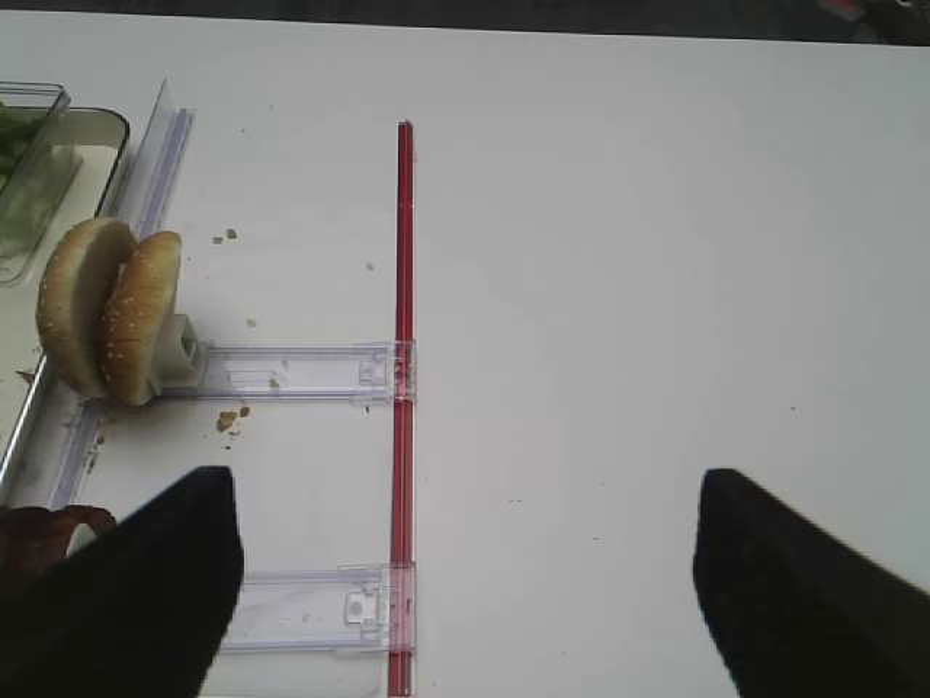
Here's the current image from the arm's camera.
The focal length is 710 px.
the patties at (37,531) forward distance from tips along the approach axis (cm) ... 14.2
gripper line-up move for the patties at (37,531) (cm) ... 17.4 left, 11.0 down
